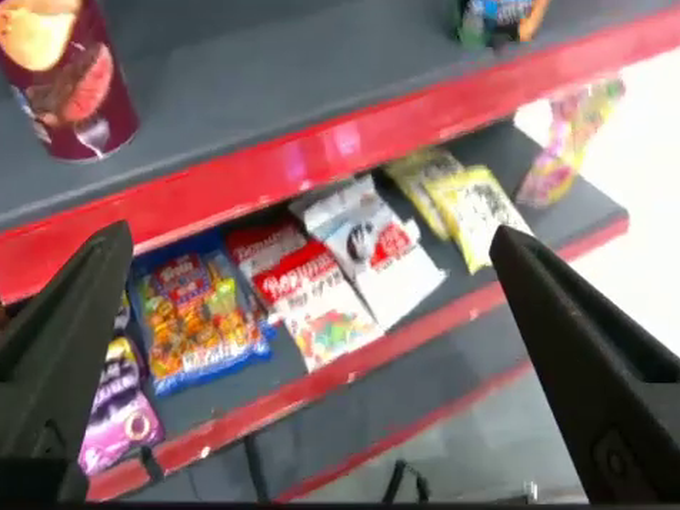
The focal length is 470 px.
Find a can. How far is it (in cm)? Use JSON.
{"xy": [46, 33], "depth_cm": 23.2}
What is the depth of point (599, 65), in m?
0.379
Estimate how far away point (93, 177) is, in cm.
28.9
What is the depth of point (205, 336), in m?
0.641
